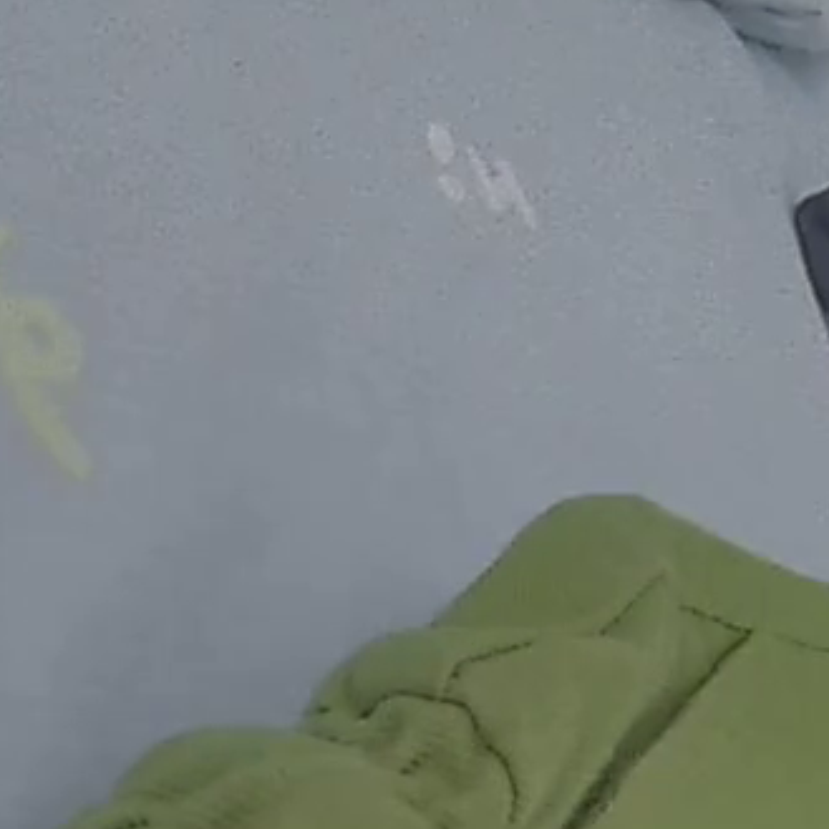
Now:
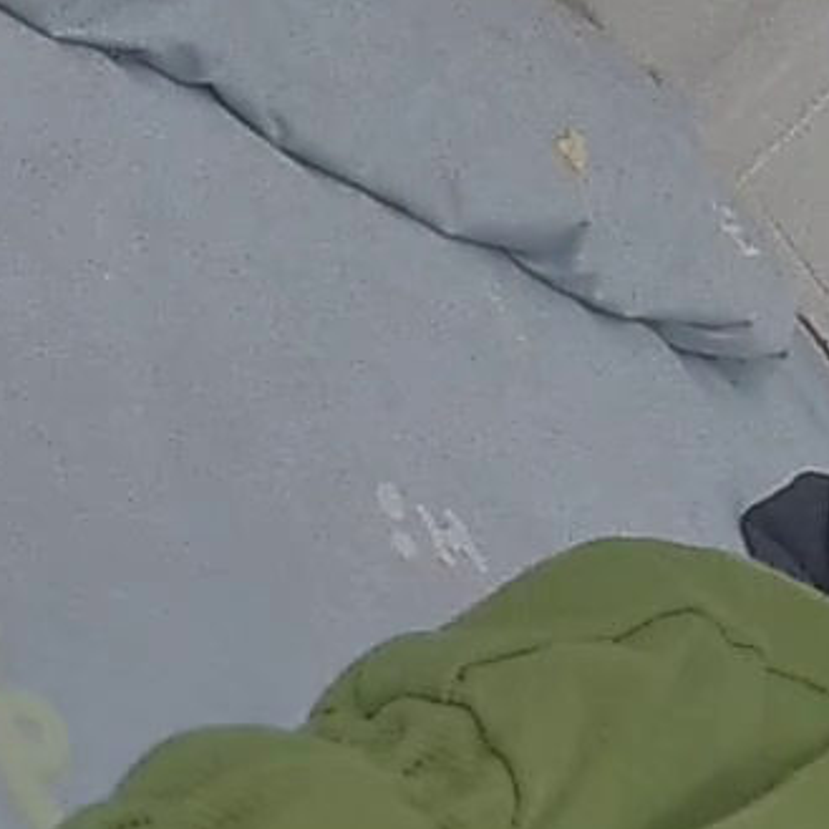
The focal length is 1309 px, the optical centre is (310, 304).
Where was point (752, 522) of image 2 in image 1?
[805, 214]
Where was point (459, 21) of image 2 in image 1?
out of view
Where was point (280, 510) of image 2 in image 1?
[323, 135]
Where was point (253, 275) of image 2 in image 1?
out of view
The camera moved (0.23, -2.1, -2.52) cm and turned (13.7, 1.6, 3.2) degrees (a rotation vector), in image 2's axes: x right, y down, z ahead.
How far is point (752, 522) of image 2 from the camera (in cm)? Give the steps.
Match in image 1: (805, 214)
Lens distortion: too large to triangulate
Depth ≈ 66.5 cm
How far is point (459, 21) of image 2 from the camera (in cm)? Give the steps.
Match in image 1: out of view, so can't triangulate
Depth ≈ 73.9 cm
